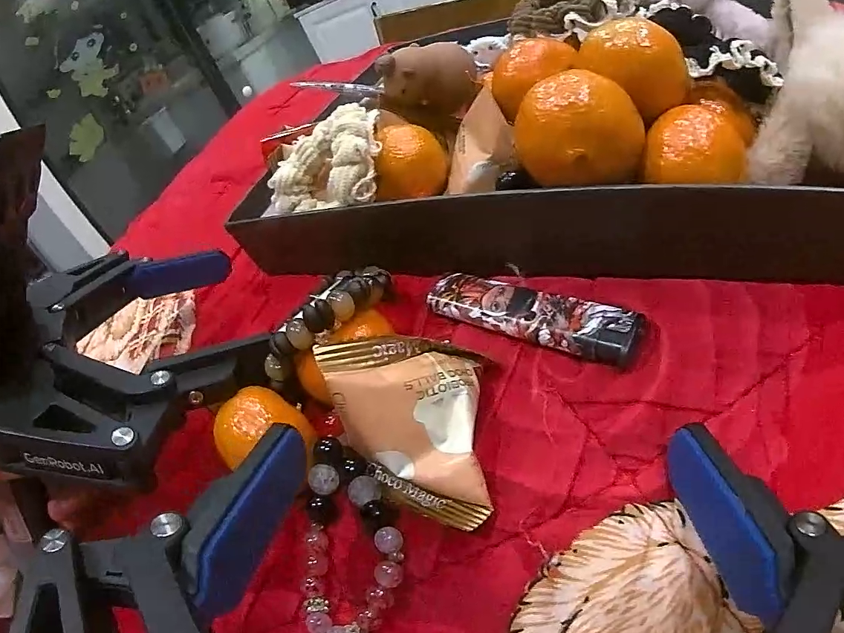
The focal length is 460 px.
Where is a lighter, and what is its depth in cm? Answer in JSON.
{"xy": [539, 318], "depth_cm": 14.4}
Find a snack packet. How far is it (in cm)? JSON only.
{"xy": [412, 426], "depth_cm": 11.1}
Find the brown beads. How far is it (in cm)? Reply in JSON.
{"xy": [330, 314], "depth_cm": 14.0}
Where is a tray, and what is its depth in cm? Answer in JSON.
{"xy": [598, 240], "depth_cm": 14.4}
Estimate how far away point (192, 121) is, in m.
1.427
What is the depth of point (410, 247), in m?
0.176
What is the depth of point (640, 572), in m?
0.093
